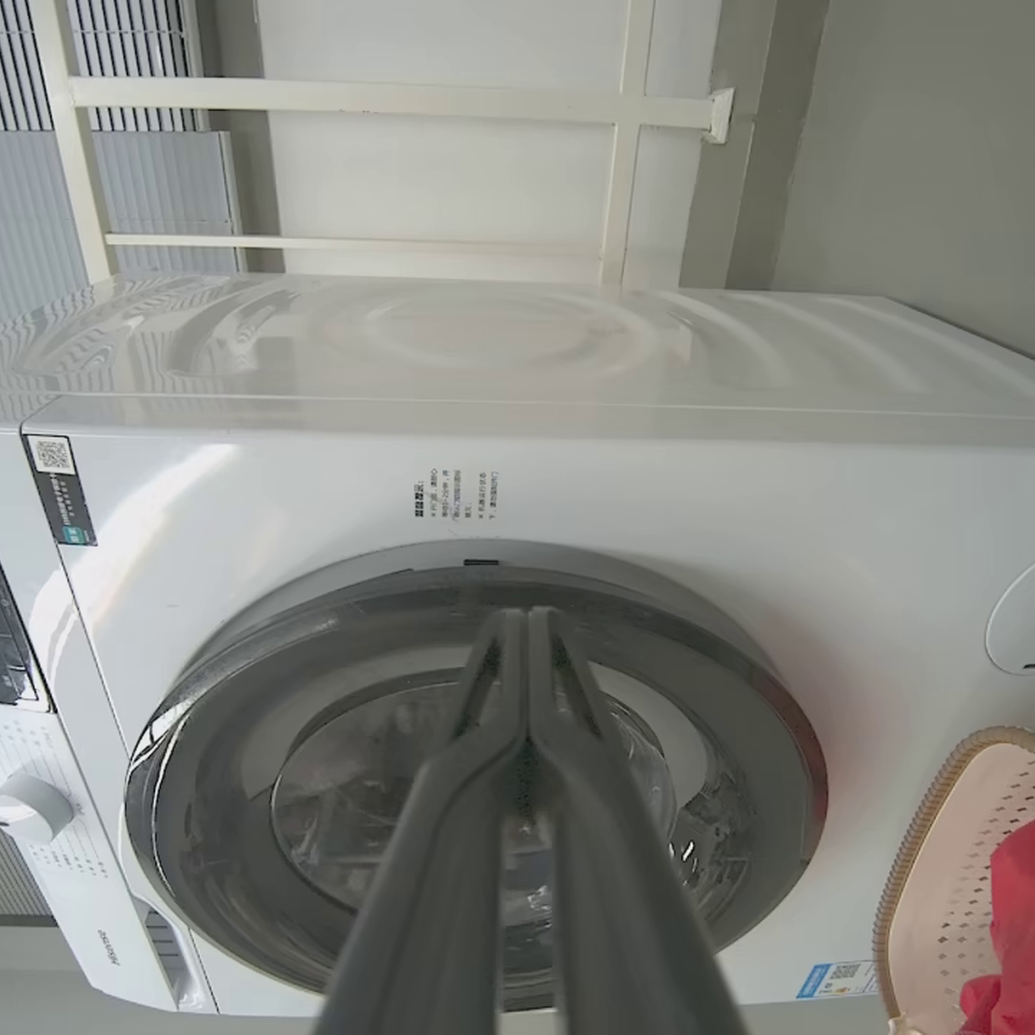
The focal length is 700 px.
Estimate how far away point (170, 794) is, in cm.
41.1
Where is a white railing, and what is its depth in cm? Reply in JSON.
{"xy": [624, 109], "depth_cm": 95.9}
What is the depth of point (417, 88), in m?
0.920
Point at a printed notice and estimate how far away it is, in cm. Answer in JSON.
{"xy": [457, 490], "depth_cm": 36.4}
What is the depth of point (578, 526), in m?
0.377
